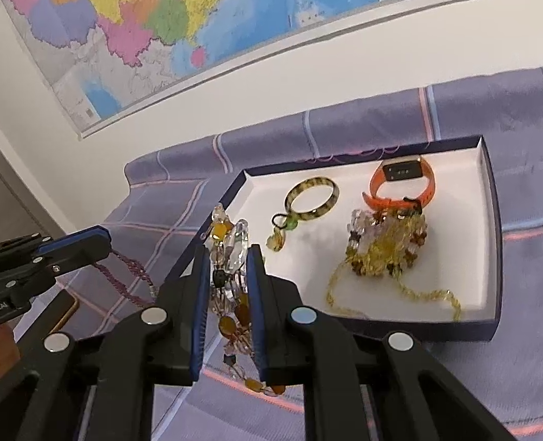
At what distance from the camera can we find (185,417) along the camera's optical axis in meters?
0.22

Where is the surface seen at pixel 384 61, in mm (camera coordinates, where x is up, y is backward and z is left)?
(186, -337, -144)

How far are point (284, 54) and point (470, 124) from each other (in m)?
0.26

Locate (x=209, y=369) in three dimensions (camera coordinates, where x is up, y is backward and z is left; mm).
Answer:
(-130, -250, 48)

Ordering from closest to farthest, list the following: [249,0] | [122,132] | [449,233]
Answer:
[449,233]
[249,0]
[122,132]

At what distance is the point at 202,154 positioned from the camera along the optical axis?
0.55m

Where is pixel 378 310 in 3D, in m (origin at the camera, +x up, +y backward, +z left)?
(-0.069, -0.226, -0.082)

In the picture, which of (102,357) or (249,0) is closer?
(102,357)

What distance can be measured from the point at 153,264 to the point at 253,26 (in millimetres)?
345

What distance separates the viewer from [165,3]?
14.50 inches

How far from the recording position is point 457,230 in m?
0.24

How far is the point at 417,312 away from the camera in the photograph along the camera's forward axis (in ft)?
0.68

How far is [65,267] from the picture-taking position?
0.17 metres

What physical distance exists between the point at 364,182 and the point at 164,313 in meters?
0.29

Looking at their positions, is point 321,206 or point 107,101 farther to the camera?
point 107,101

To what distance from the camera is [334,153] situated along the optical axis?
43.0cm

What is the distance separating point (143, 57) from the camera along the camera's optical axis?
1.523 feet

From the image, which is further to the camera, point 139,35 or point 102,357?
point 139,35

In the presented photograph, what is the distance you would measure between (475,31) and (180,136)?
0.53 m

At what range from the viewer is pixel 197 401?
22.8 cm

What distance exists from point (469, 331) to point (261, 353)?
157mm

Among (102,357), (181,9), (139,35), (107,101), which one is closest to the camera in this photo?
(102,357)

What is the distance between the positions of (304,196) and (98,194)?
860 mm
